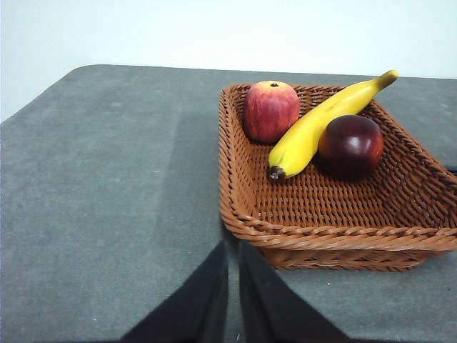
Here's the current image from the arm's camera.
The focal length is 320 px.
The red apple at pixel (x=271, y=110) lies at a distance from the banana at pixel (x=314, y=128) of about 52 mm.
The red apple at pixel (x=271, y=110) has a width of 67 mm.
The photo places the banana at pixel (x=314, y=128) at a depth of 357 mm.
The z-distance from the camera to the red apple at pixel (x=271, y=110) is 370 mm.
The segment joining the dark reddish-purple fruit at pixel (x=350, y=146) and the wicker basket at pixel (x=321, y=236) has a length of 142 mm.
